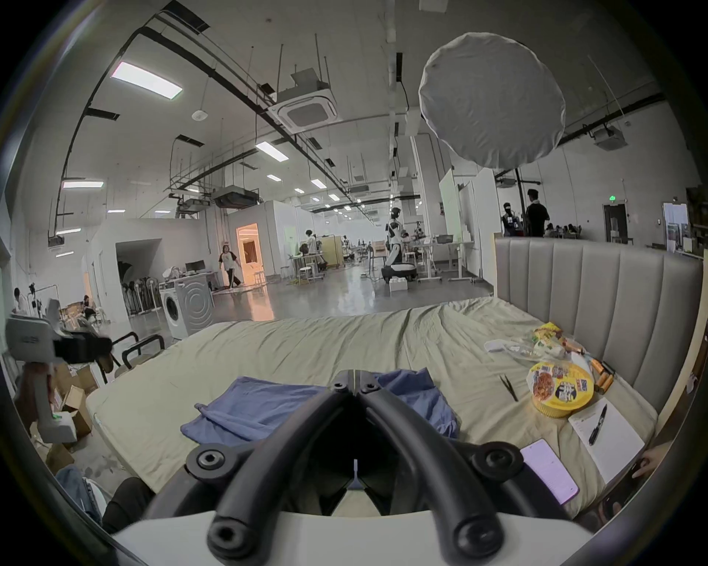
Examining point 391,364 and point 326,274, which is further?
point 326,274

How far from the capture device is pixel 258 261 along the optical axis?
737.8cm

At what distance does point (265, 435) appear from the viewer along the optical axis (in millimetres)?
373

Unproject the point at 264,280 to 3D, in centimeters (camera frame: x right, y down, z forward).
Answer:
(-327.5, -7.6, 723.4)

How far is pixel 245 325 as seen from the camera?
1.231m

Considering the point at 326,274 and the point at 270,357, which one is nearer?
the point at 270,357

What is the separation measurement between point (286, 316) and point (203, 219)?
21.470ft

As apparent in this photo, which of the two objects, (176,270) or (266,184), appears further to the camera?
(266,184)

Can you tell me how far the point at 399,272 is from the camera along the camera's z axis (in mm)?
4008

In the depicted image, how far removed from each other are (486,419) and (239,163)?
8.869 m

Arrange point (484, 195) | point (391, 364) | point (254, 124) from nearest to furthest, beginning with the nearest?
point (391, 364) → point (484, 195) → point (254, 124)

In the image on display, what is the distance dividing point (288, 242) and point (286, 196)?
2007mm

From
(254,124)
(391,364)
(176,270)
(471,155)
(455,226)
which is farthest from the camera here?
(254,124)

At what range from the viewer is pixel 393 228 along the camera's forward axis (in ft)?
13.325

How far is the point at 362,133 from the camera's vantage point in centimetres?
611.8

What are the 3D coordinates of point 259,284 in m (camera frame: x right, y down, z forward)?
(-3.266, 0.055, 6.741)

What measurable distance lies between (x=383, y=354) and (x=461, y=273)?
370.4 cm

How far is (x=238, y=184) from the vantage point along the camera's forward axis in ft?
21.443

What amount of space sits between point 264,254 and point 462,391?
7796 mm

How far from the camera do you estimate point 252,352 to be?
2.697 ft

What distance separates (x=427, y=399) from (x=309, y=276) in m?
5.987

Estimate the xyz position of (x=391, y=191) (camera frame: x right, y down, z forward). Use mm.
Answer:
(1378, -3426, 7311)

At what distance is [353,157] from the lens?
748.0cm
